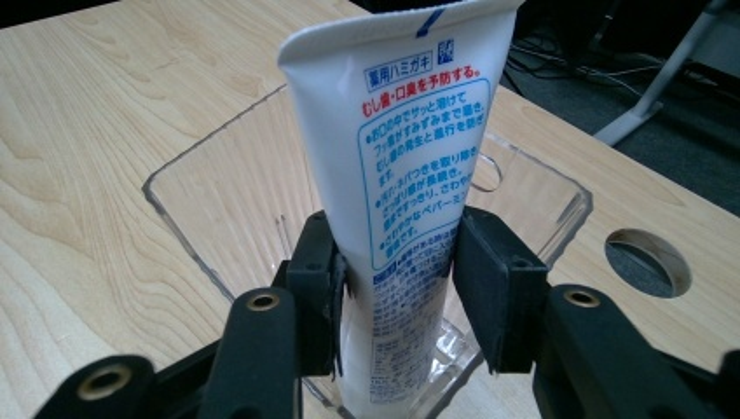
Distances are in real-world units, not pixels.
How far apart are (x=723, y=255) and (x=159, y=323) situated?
339mm

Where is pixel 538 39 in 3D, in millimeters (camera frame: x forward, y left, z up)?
(1814, -813, 817)

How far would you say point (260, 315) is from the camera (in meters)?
0.06

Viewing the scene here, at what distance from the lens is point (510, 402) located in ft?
0.59

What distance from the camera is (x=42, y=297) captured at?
0.20 meters

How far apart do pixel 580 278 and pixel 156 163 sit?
0.959 feet

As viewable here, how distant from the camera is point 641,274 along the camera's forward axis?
0.24 meters

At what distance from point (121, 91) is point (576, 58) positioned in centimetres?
180.4

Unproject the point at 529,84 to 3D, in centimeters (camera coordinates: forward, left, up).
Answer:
(158.7, -67.3, 52.3)

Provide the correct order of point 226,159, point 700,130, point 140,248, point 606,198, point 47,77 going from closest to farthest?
point 226,159 → point 140,248 → point 606,198 → point 47,77 → point 700,130

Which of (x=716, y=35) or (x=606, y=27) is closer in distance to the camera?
(x=716, y=35)

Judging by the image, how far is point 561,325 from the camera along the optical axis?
0.205 feet

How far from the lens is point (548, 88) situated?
157.3cm

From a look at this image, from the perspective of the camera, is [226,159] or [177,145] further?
[177,145]

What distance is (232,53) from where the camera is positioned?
0.37 meters

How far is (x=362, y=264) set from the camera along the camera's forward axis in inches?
3.17

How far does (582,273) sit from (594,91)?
1.66 m
